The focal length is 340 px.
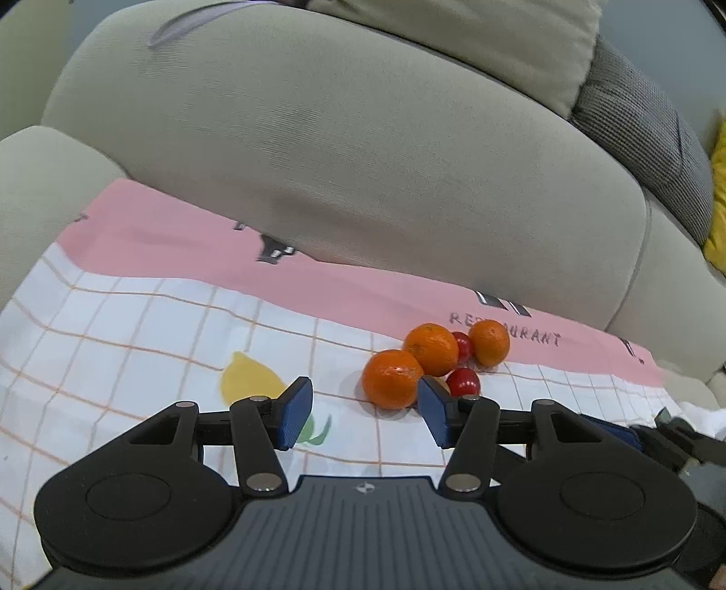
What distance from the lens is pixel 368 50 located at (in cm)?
30.7

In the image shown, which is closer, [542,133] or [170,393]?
[170,393]

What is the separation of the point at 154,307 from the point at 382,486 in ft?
0.755

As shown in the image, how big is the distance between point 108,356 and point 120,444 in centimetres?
17.2

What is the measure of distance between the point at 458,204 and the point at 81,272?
40.2 cm

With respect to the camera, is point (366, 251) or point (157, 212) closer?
point (157, 212)

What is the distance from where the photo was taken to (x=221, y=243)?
0.995 ft

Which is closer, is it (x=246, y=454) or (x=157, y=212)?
(x=246, y=454)

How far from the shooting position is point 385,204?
0.363m

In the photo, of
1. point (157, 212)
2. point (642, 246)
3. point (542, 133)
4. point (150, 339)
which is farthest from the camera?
point (642, 246)

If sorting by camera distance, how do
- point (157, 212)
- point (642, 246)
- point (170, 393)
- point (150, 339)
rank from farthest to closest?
point (642, 246)
point (157, 212)
point (150, 339)
point (170, 393)

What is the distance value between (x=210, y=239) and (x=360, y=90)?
224 mm

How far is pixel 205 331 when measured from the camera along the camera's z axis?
223mm

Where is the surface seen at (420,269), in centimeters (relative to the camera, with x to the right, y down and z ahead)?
(6.6, -3.9, 39.6)

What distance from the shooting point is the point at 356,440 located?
0.207m

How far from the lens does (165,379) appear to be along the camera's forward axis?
188 millimetres

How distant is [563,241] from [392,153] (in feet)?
0.860

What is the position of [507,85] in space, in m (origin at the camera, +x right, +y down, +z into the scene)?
(0.196, -0.296, 0.363)

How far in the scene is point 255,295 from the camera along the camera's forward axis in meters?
0.264

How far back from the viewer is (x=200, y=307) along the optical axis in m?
0.235

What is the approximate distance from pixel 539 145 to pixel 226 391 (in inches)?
17.15

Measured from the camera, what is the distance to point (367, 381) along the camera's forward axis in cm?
22.5

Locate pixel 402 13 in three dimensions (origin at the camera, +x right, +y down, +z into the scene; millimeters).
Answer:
(46, -356, 302)
